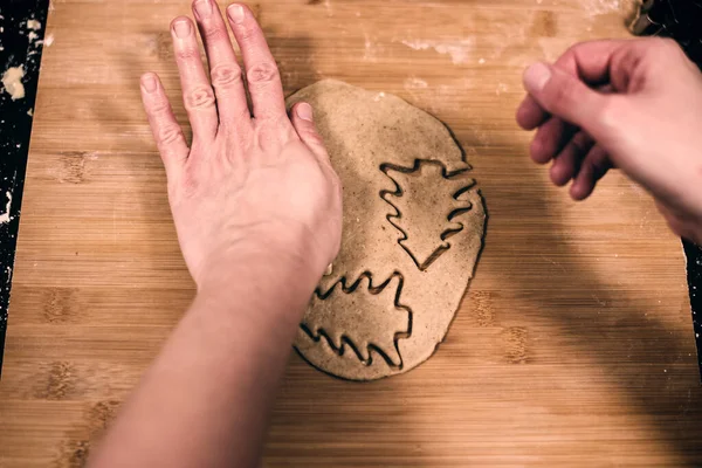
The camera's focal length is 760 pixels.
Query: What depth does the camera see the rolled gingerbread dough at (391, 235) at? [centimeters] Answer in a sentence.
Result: The camera is separated from the rolled gingerbread dough at (391, 235) by 50.0 cm.
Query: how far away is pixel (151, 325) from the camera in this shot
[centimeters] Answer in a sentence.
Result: In this image, the depth of pixel (151, 325) is roughly 49.2 cm.
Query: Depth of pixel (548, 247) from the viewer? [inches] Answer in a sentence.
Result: Pixel (548, 247) is at a depth of 20.2 in.
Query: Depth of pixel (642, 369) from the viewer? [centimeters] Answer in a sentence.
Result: From where the picture was taken, pixel (642, 369) is about 50.0 cm away.
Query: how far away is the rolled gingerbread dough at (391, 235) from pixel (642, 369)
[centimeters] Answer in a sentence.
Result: distance from pixel (642, 369) to the rolled gingerbread dough at (391, 235) is roughly 18.8 cm
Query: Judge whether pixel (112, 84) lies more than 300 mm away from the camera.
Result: Yes
